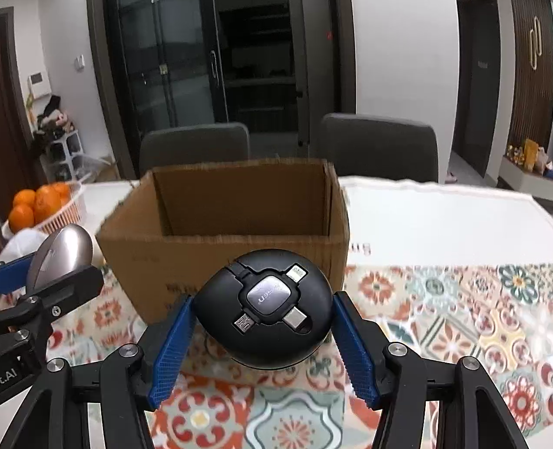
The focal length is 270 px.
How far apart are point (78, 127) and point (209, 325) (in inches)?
82.12

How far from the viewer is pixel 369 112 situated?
1233 mm

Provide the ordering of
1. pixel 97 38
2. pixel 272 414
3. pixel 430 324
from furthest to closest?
pixel 97 38
pixel 430 324
pixel 272 414

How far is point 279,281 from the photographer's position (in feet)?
0.35

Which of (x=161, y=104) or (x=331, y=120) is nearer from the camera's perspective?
(x=331, y=120)

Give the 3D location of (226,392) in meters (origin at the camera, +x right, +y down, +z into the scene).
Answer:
(-0.048, 0.170, 0.228)

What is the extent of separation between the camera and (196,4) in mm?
1070

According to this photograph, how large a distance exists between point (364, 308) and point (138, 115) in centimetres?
177.1

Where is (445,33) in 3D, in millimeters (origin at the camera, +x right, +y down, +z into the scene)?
(877, -969, 892)

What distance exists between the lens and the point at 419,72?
1059 millimetres

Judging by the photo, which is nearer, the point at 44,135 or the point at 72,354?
the point at 72,354

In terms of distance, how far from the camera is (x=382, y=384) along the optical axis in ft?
0.21

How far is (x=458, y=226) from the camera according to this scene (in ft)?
1.41

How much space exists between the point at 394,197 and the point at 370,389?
0.52m

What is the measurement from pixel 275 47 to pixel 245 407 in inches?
99.88

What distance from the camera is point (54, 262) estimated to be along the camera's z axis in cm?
10.3

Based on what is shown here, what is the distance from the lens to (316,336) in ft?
0.32

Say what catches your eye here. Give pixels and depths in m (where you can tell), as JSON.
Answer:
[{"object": "black egg-shaped cable adapter", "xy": [266, 314]}, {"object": "patterned tablecloth", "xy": [453, 320], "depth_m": 0.272}]
